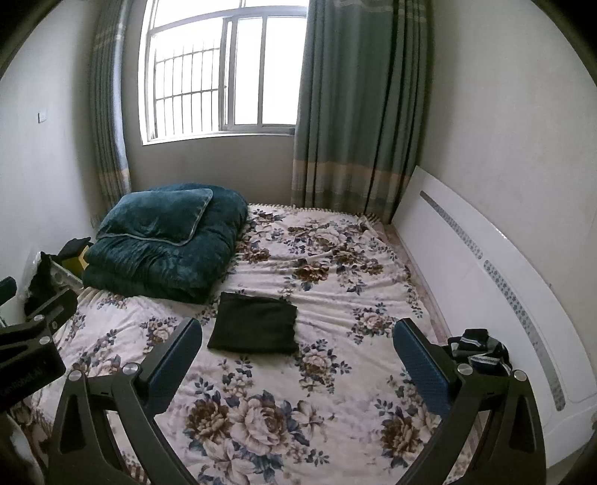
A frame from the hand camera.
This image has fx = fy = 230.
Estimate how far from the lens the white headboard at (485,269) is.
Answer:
79.0 cm.
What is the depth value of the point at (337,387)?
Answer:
72.9 cm.
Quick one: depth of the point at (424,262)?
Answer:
125.5 cm.
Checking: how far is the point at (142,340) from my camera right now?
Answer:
80.1 cm.
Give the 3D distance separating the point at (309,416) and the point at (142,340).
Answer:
74.8 cm.
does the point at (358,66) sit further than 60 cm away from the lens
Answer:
Yes.
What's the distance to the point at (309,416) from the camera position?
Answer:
63.5 cm.
